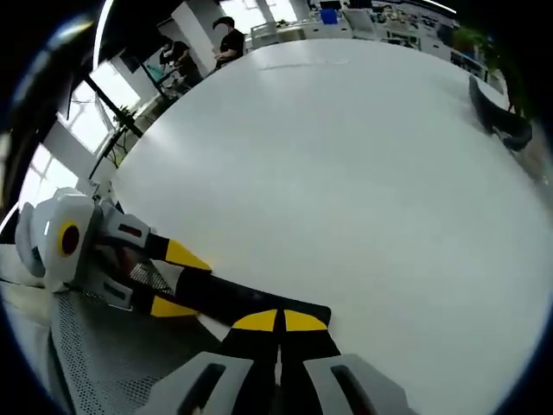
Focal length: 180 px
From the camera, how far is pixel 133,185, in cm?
36.3 cm.
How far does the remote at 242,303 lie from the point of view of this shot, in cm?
14.5 cm.
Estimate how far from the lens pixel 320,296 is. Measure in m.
0.137 m.
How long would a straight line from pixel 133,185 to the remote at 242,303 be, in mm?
445 mm.
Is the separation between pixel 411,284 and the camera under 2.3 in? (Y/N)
N.
